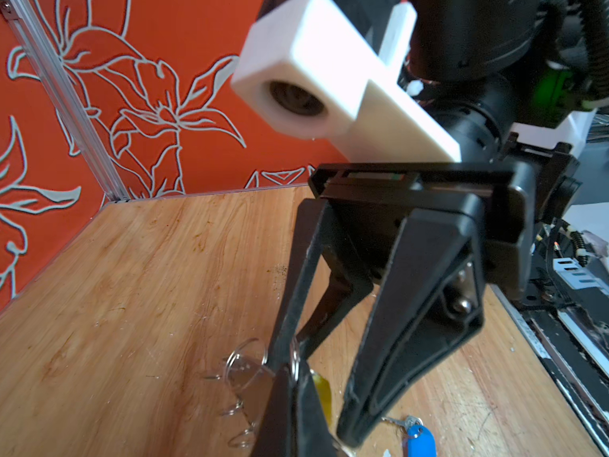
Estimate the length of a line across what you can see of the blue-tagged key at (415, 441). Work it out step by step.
Real span: about 2.7 cm
Opposite edges: (403, 447), (432, 434)
Span in pixels = sqrt((432 - 403)^2 + (447 - 434)^2) = 32 px
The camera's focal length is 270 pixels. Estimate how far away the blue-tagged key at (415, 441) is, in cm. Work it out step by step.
Depth = focal length * real span / span in pixels = 270 * 2.7 / 32 = 22.8 cm
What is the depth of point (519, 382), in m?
0.260
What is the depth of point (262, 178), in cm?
68.8
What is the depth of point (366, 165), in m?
0.135
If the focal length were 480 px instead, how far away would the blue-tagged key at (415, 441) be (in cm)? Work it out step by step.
Depth = focal length * real span / span in pixels = 480 * 2.7 / 32 = 40.5 cm
